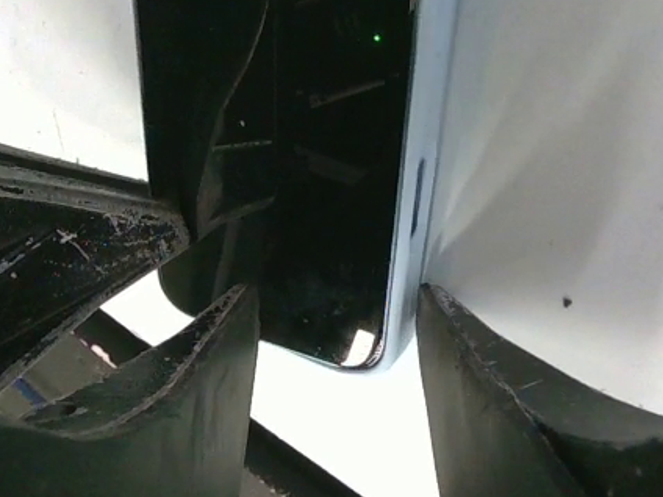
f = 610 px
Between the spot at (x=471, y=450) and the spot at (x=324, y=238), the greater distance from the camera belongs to the spot at (x=324, y=238).
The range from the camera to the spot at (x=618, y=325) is 13.0 cm.
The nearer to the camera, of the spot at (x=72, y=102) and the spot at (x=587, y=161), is the spot at (x=587, y=161).
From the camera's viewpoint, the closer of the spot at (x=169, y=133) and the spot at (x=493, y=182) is the spot at (x=493, y=182).
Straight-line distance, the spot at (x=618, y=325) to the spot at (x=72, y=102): 17.8 cm.
